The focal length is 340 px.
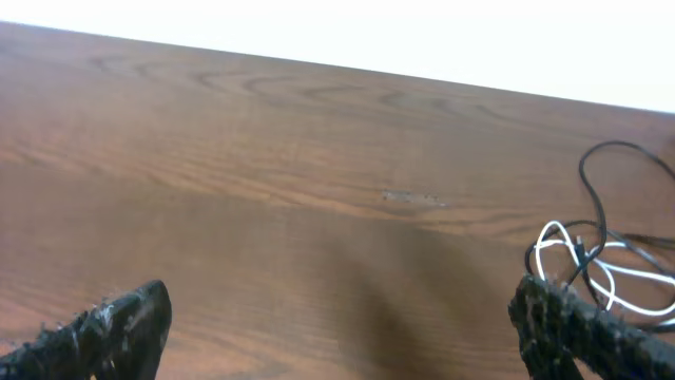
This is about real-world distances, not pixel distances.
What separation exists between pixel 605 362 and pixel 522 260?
37.4 centimetres

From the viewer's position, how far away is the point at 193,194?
1.410 feet

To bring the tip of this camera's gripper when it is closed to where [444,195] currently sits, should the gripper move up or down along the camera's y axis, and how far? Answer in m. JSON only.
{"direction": "up", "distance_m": 0.025}

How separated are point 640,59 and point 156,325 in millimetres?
779

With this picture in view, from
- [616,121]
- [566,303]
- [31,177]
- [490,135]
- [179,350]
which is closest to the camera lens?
[566,303]

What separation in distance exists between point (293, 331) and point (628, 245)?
1.360 ft

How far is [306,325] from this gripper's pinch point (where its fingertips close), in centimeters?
25.9

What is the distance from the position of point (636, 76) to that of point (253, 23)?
678 millimetres

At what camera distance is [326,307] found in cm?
34.5

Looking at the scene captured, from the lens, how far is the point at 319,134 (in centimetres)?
51.7

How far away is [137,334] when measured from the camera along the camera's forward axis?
7.9 cm

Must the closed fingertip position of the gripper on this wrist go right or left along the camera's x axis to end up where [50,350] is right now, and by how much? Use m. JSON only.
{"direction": "left", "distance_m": 0.051}

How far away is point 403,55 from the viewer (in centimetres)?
62.0

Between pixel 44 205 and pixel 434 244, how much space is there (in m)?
0.468

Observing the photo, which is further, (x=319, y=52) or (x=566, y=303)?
(x=319, y=52)

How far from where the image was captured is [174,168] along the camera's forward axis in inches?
18.01

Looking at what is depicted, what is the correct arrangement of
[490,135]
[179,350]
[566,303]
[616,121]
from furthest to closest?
[616,121] > [490,135] > [179,350] > [566,303]

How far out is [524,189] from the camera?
46.8 cm

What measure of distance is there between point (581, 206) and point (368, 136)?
30.5cm

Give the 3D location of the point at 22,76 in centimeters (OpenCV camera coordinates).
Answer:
(-52.9, -19.0, 57.6)

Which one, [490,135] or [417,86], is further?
[417,86]

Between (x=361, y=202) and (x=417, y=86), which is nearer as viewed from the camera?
(x=361, y=202)

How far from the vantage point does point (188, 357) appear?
30.9cm

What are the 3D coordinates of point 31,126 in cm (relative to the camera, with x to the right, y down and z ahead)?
(-44.5, -9.1, 49.7)

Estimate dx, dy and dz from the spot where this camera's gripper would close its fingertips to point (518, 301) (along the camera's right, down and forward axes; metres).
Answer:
(0.051, -0.004, -0.002)

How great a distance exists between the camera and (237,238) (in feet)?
1.289

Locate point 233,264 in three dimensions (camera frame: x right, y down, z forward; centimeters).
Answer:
(-10.9, 8.2, 37.1)
